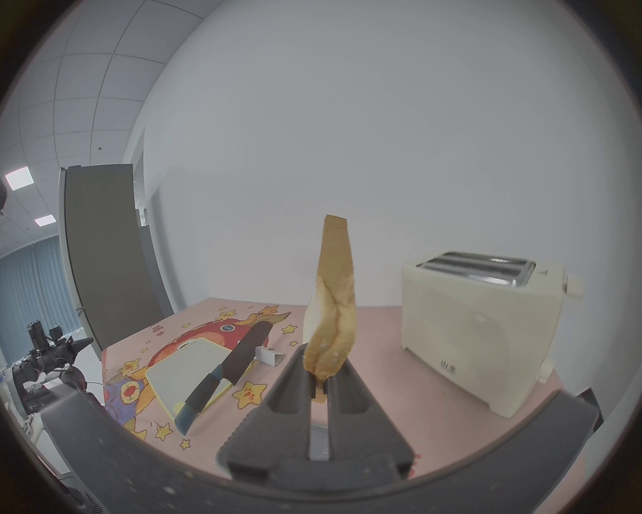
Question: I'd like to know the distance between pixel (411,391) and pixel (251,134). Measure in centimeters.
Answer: Estimated: 76.6 centimeters.

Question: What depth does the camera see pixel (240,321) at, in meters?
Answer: Its depth is about 0.514 meters.

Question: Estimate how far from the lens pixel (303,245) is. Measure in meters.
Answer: Somewhere near 0.508 meters.

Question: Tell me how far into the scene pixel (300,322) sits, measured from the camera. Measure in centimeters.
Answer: It's roughly 45.3 centimeters from the lens.

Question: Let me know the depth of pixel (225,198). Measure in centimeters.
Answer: That's 60.8 centimeters.

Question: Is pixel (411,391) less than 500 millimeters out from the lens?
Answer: yes

